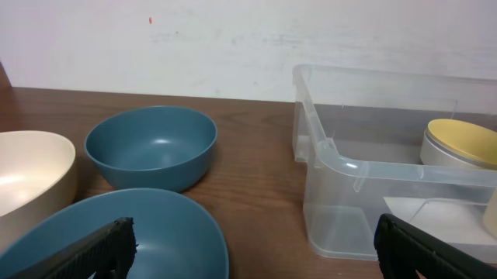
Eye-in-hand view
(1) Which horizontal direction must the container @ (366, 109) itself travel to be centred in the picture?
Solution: left
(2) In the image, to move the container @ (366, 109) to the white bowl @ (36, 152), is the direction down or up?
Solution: down
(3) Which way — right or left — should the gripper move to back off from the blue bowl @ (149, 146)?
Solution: right
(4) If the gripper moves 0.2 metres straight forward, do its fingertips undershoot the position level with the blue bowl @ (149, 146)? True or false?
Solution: true
